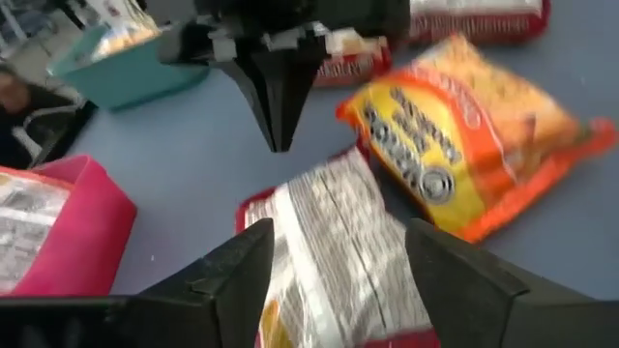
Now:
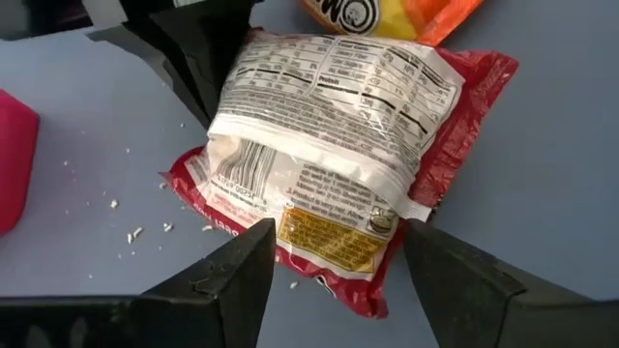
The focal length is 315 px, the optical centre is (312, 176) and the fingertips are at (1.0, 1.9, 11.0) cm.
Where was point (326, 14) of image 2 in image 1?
[406, 180]
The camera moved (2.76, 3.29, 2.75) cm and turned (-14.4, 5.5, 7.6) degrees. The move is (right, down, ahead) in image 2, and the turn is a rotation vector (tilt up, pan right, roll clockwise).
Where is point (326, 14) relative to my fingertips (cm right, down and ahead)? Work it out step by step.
Match in image 1: (406, 180)
Lens distortion: small
Without the rotation = (406, 180) rotated by (14.4, -5.5, -7.6) degrees = (371, 90)
Parallax in y = 90 - 14 = 76 px
Pixels from centre = 90 - 176 = -86 px
Depth = (focal length × move down - pixels from centre × move ahead) / parallax = (315 × 3.29 - (-86) × 2.75) / 76 = (1036.35 - (-236.5)) / 76 = 1272.85 / 76 = 16.7 cm
Right of the camera = (x - centre x) × depth / focal length = (326 - 312) × 16.7 / 315 = 0.7 cm
Down from the camera = (y - centre y) × depth / focal length = (14 - 176) × 16.7 / 315 = -8.6 cm
Offset = (right, down, depth) - fingertips = (0.7, -8.6, 16.7) - (1.0, 1.9, 11.0) = (-0.3, -10.5, 5.7) cm
Would the fingertips close on that exact spot? no
